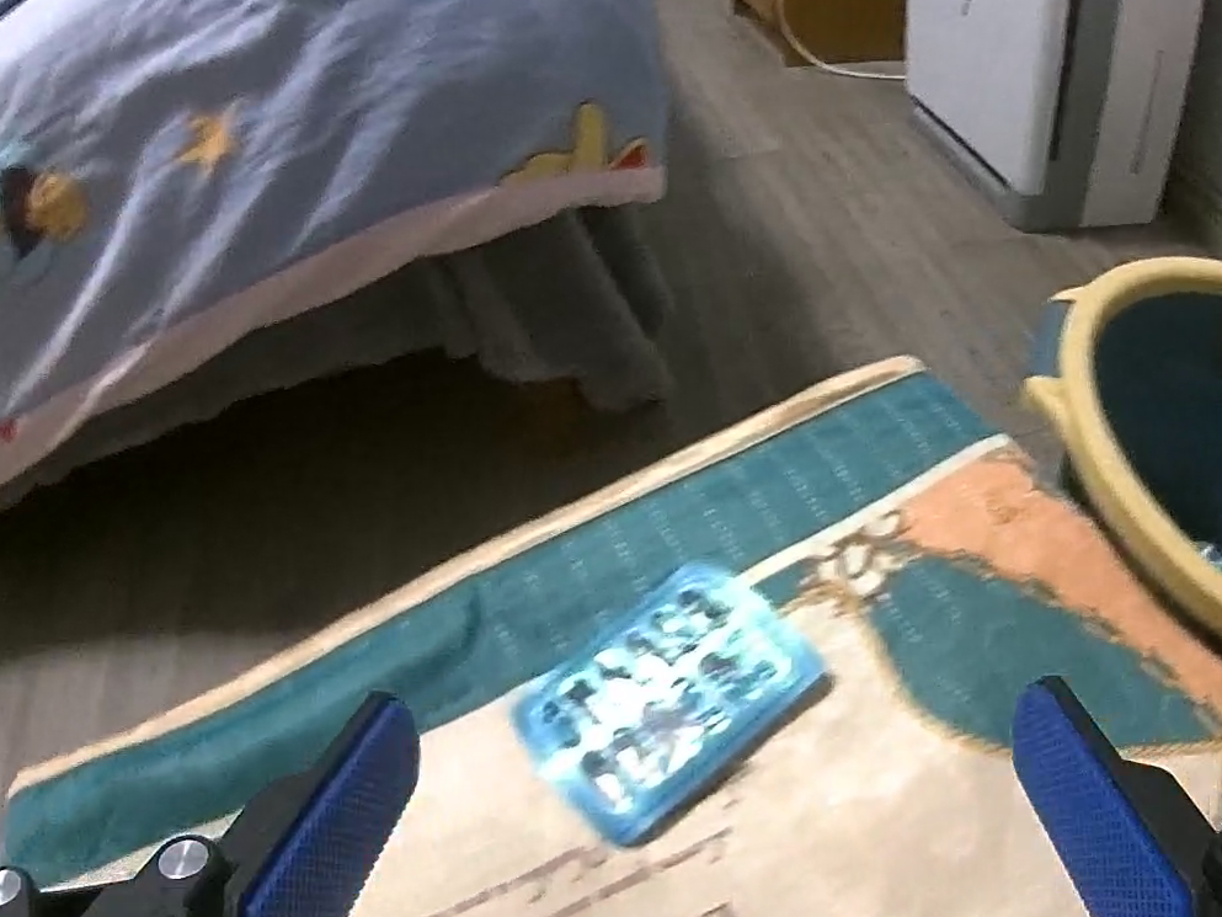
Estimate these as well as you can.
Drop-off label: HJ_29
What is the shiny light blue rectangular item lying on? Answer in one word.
Rug
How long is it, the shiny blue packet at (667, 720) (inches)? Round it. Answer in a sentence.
Tip to tip, the shiny blue packet at (667, 720) measures about 4 inches.
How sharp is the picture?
Somewhat blurry and grainy
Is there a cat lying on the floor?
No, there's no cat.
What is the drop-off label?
The drop-off label is HJ_29.
